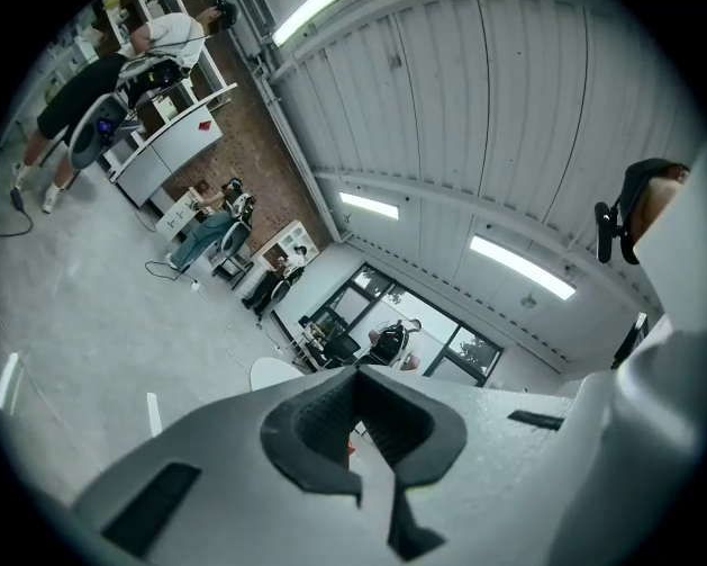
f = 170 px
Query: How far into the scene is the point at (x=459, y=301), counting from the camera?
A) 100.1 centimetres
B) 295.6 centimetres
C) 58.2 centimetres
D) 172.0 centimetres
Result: B
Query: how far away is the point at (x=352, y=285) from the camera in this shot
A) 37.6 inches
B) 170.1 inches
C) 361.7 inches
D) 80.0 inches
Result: B
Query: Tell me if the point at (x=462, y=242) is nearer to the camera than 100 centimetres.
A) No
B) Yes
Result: A
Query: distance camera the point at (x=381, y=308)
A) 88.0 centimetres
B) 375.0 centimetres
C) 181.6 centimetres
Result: B
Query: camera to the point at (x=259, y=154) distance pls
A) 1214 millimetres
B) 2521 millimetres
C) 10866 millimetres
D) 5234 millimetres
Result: B
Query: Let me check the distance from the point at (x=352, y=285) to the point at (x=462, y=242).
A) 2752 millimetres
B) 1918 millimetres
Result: A
